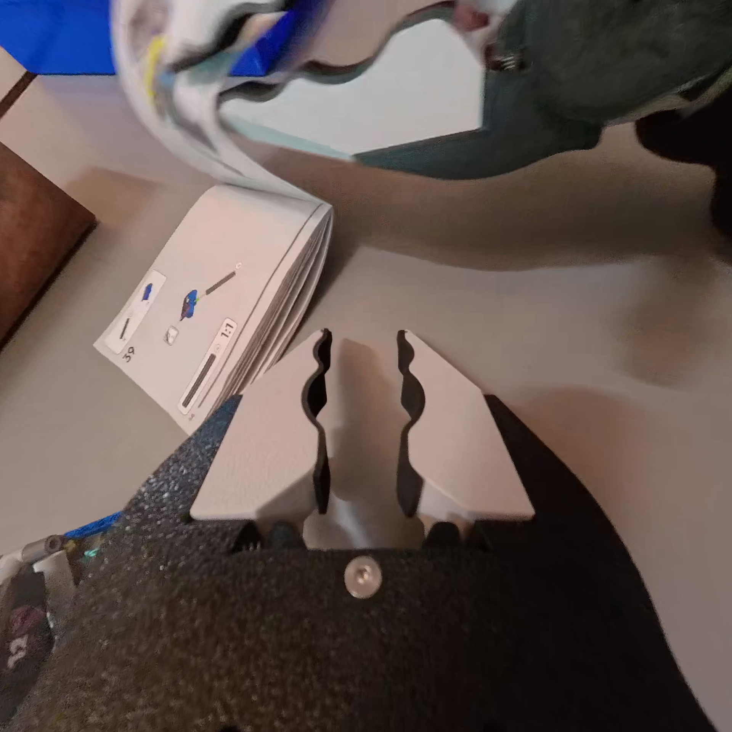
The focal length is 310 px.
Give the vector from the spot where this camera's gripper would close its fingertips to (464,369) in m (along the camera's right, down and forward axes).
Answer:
(0.049, 0.016, 0.001)

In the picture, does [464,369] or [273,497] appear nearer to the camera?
[273,497]

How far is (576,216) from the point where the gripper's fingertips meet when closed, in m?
0.137

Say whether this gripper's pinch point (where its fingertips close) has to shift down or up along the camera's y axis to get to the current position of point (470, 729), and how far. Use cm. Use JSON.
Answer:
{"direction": "down", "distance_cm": 5.8}

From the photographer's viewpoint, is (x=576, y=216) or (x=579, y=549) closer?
(x=579, y=549)

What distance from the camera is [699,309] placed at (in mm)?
146

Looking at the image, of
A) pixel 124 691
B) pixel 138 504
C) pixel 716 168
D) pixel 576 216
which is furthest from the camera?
pixel 576 216

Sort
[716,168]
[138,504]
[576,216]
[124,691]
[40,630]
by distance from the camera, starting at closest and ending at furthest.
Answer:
[124,691], [138,504], [40,630], [716,168], [576,216]

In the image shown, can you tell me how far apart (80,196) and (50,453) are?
0.647 feet

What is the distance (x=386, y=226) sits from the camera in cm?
18.7

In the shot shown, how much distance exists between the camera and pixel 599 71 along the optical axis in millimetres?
74

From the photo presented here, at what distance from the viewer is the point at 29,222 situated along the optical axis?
191mm

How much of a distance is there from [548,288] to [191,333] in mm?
196

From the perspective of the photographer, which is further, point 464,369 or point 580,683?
point 464,369

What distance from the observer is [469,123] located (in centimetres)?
8.9

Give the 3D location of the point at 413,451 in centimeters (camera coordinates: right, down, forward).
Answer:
(1.2, 2.2, 7.7)

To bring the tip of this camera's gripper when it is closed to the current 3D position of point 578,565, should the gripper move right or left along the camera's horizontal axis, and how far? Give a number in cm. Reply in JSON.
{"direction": "right", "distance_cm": 3.8}

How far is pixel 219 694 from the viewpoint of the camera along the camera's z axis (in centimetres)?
3.9

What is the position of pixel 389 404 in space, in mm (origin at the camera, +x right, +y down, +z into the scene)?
(12, 19, 154)

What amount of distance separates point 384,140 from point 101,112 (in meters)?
0.329

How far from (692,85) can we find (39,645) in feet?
0.758

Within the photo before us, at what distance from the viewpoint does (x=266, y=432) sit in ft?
0.269

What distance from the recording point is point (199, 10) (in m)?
0.083

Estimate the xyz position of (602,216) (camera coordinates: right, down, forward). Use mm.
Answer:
(129, -82, 168)

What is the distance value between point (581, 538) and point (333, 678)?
0.165 feet

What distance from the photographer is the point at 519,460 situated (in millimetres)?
75

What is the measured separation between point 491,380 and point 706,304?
10.7 centimetres
